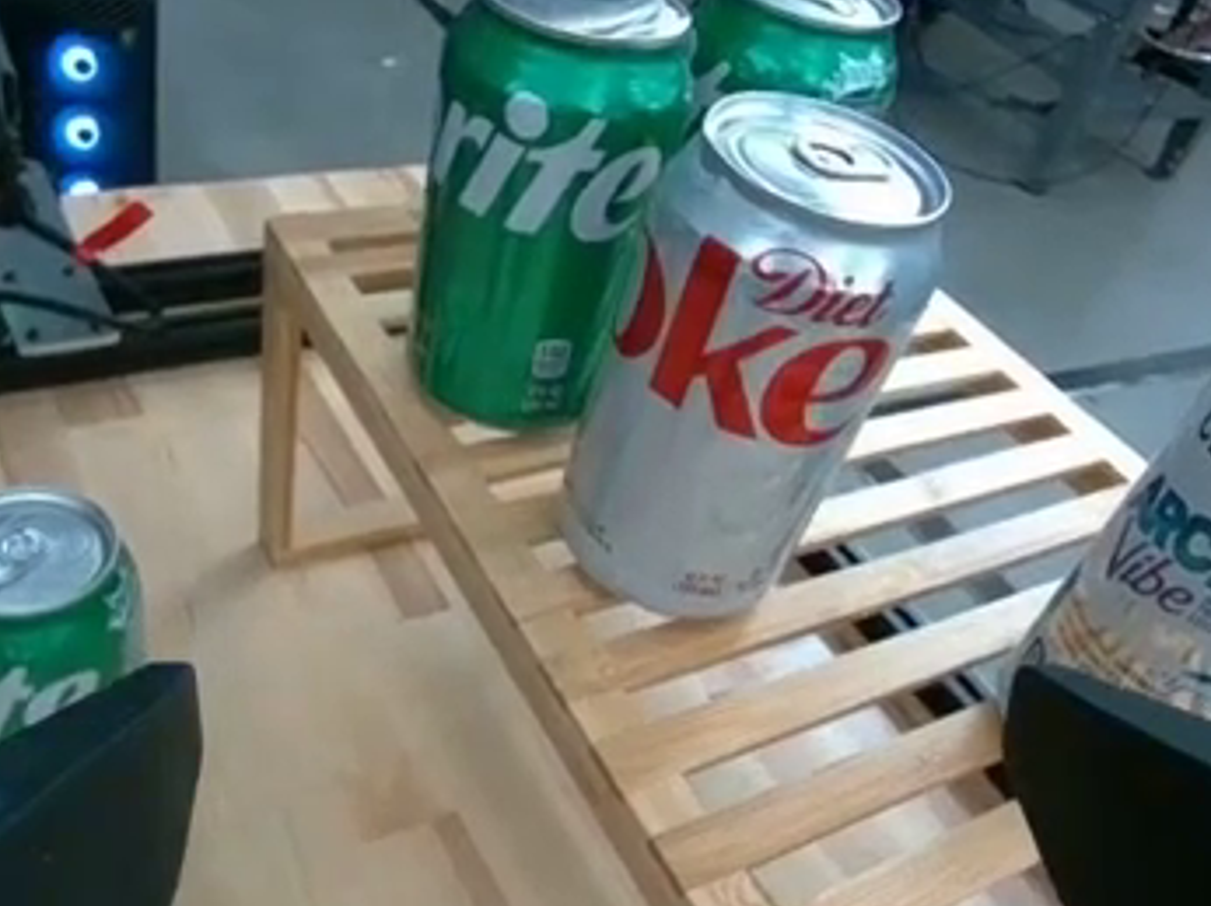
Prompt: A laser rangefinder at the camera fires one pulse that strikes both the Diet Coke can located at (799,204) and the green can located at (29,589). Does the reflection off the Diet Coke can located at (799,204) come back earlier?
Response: yes

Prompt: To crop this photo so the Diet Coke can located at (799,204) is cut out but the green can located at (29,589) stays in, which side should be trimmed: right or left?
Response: right

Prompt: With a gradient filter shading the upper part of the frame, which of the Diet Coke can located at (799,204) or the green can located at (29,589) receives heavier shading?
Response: the Diet Coke can

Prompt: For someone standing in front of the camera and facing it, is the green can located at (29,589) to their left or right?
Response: right

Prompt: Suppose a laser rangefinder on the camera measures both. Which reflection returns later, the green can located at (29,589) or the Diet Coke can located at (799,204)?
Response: the green can

